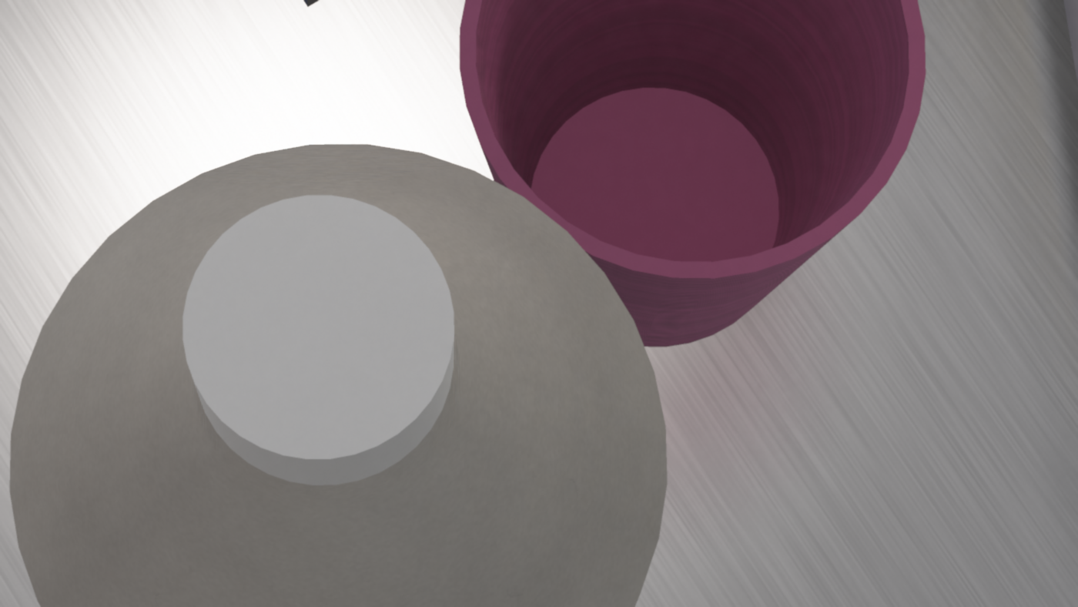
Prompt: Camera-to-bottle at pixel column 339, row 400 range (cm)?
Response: 35.8

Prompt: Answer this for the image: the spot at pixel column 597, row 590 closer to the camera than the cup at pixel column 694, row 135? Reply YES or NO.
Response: YES

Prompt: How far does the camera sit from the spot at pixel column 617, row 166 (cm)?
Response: 68.5

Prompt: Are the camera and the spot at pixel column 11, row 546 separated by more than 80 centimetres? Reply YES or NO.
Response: NO

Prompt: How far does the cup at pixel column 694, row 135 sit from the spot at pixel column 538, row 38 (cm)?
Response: 6.3

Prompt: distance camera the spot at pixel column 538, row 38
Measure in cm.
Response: 63.6

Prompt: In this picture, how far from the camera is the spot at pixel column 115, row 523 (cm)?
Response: 40.7

